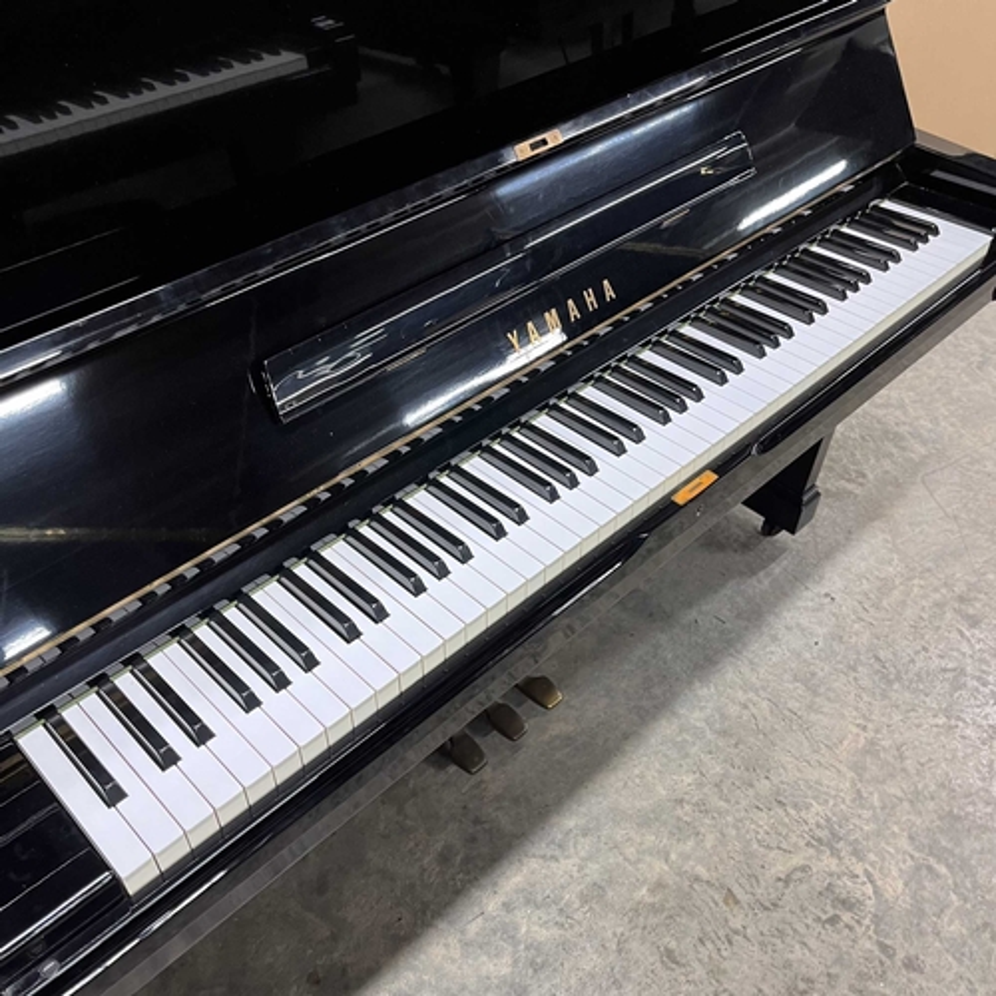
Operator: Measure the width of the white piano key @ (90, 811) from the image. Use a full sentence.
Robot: The real width of the white piano key @ (90, 811) is roughly 21 millimeters.
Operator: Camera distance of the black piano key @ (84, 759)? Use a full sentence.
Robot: The camera is separated from the black piano key @ (84, 759) by 1029 millimeters.
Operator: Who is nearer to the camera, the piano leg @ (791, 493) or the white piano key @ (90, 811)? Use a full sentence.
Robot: Of the piano leg @ (791, 493) and the white piano key @ (90, 811), the shallower in depth is the white piano key.
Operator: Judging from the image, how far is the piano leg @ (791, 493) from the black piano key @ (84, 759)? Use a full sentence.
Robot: Measured in 3D, the distance from the piano leg @ (791, 493) to the black piano key @ (84, 759) is 1067 millimeters.
